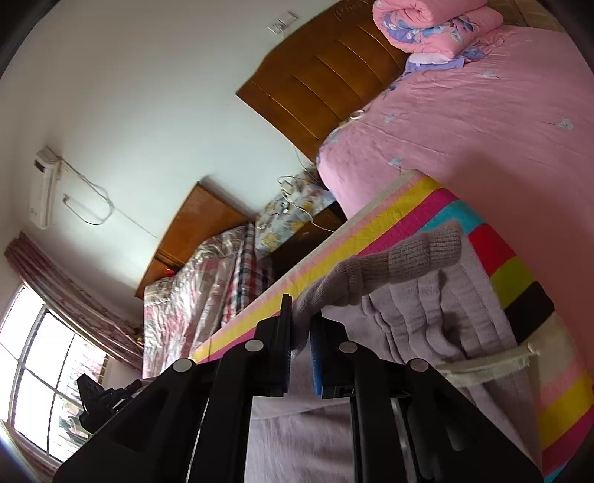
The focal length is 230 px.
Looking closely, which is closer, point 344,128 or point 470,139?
point 470,139

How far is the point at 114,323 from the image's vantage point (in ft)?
5.833

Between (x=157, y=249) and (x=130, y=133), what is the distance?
3.207 ft

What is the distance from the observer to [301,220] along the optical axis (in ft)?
3.996

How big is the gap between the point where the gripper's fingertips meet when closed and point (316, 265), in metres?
0.327

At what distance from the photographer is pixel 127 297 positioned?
2038mm

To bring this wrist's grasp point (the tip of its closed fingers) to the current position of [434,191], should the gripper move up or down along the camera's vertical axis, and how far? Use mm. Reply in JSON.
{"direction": "up", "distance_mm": 126}

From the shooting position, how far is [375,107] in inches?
36.68

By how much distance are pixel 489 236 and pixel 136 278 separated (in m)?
2.545

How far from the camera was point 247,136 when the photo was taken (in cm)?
131.1

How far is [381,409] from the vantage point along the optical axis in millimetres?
48

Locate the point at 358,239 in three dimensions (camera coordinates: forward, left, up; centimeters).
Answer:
(40.4, -10.7, 1.3)

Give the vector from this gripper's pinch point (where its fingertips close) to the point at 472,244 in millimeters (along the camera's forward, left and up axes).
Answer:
(105, -223, 39)

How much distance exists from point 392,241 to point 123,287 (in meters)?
2.654

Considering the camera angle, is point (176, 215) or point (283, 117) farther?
point (176, 215)

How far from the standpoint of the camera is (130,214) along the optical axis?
149.3 cm

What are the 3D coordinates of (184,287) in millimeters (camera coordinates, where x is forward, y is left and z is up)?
(1504, 820, -292)

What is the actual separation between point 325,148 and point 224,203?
81.3 centimetres

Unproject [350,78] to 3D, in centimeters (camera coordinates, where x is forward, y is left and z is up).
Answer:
(99.0, -28.5, 91.9)

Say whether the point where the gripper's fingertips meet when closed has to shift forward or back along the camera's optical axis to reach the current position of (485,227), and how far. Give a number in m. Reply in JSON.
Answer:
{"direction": "forward", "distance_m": 0.099}

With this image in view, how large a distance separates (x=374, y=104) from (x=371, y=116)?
12.7cm

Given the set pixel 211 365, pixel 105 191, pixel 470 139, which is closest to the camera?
pixel 211 365

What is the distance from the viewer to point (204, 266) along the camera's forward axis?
1423 mm

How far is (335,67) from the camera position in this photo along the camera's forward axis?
0.964 meters

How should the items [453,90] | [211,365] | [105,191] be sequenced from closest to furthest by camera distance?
1. [211,365]
2. [453,90]
3. [105,191]

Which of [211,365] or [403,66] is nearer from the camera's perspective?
[211,365]

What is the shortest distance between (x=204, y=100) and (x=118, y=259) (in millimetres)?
1670
